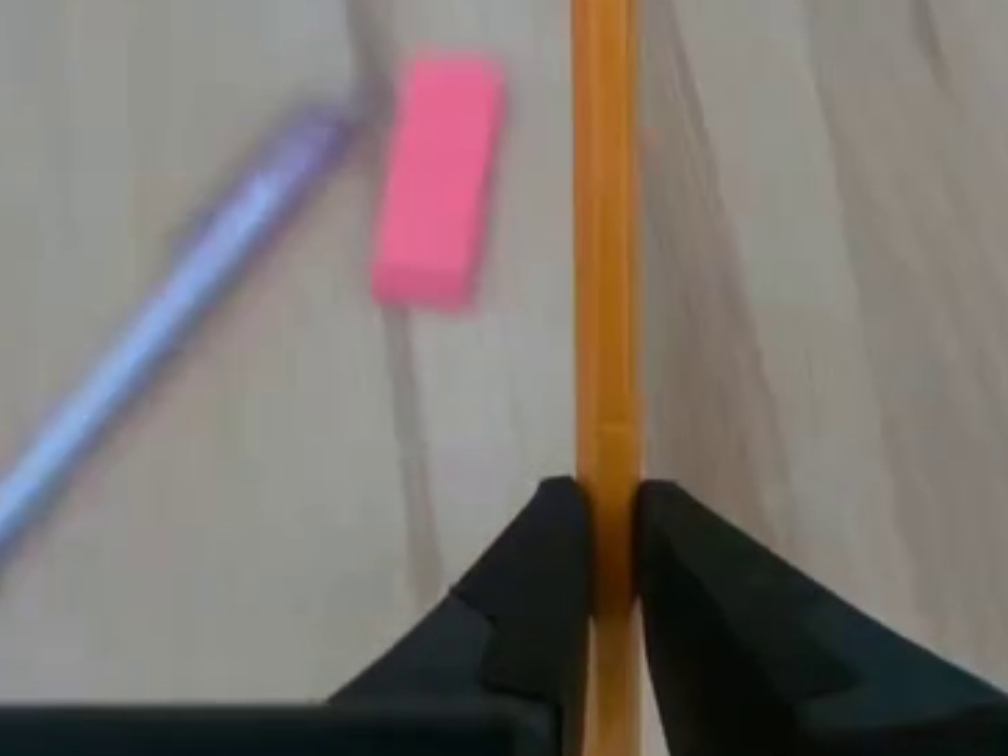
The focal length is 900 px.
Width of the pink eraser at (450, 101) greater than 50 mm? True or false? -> False
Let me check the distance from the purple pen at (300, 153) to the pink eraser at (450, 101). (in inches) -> 1.2 in
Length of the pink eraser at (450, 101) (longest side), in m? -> 0.050 m
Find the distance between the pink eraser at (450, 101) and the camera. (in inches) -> 7.0 in
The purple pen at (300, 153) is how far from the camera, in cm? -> 17.8 cm
